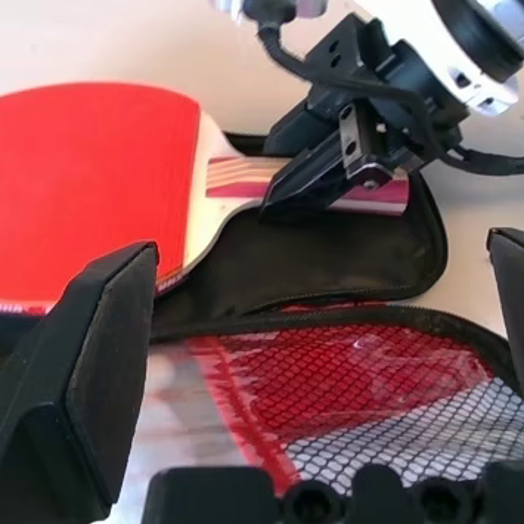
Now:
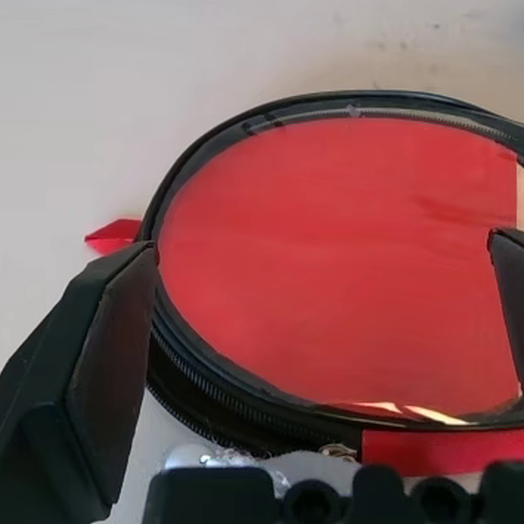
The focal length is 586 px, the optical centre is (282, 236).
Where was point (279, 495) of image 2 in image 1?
on the gripper
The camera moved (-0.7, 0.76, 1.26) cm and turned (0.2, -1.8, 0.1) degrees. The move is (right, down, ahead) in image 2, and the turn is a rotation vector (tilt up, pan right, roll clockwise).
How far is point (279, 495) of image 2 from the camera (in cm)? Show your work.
Match in image 1: it moves with the camera, so can't triangulate
Depth by eye ≈ 6.7 cm
